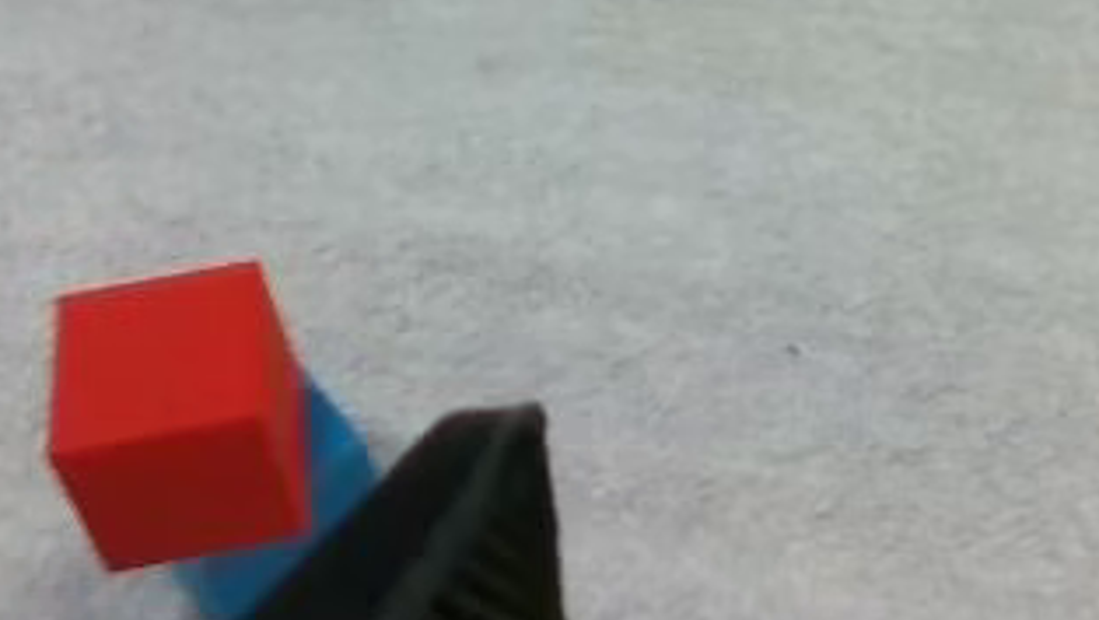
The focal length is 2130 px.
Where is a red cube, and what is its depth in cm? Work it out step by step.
Pixel: (176, 411)
Opposite edges: (152, 280), (198, 556)
Apparent size = sqrt((198 - 152)**2 + (556 - 280)**2) = 280 px
Real size ~ 5.1 cm
Depth = focal length * real size / apparent size = 2130 * 5.1 / 280 = 38.8 cm
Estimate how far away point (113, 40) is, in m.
0.567
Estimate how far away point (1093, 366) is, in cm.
47.1
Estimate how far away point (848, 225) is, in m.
0.507
